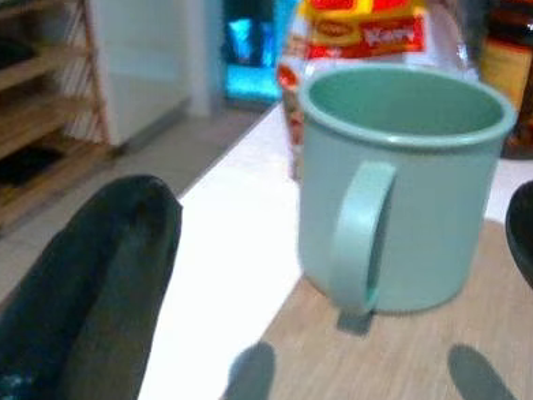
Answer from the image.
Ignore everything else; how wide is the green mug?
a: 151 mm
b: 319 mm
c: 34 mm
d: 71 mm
d: 71 mm
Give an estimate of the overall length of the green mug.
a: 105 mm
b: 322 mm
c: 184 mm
a: 105 mm
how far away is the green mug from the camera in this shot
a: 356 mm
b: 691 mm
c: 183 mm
c: 183 mm
